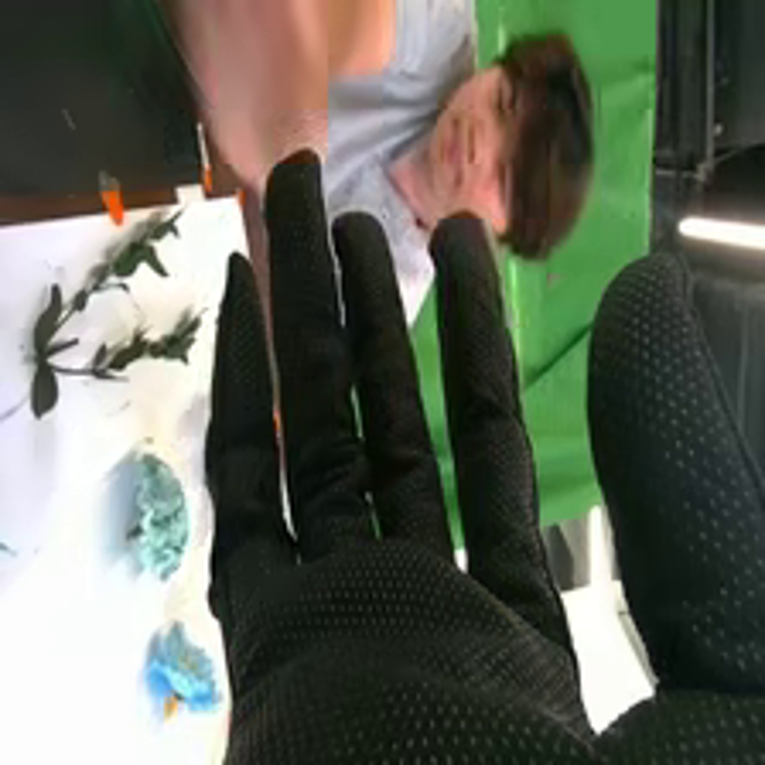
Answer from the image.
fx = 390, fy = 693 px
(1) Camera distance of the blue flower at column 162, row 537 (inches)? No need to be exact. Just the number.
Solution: 9
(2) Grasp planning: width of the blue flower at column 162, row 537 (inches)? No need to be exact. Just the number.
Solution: 1
